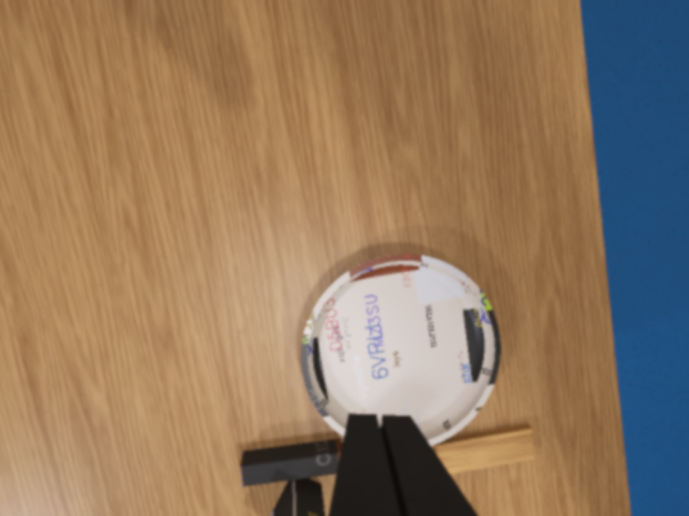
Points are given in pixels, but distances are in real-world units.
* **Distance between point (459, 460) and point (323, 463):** 10 centimetres
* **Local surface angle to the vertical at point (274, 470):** 89°
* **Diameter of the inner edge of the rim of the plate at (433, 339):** 12 centimetres
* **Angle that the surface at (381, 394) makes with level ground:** 0°
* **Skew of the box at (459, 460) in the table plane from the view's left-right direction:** 8°
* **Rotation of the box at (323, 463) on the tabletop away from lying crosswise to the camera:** 5°
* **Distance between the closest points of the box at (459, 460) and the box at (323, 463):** 6 centimetres
